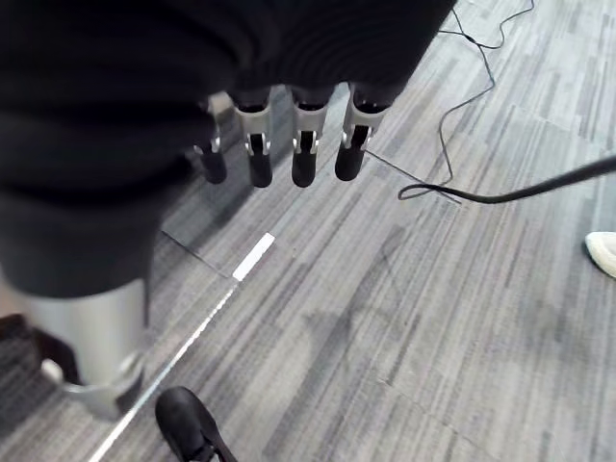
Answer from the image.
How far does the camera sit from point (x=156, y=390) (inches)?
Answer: 20.4 inches
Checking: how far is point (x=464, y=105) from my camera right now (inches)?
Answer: 37.2 inches
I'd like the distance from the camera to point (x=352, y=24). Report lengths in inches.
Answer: 2.6 inches
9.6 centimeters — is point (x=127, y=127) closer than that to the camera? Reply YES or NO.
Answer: YES
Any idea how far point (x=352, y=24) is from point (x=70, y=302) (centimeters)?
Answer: 8.7 centimeters
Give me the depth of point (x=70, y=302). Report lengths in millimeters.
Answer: 67 millimeters
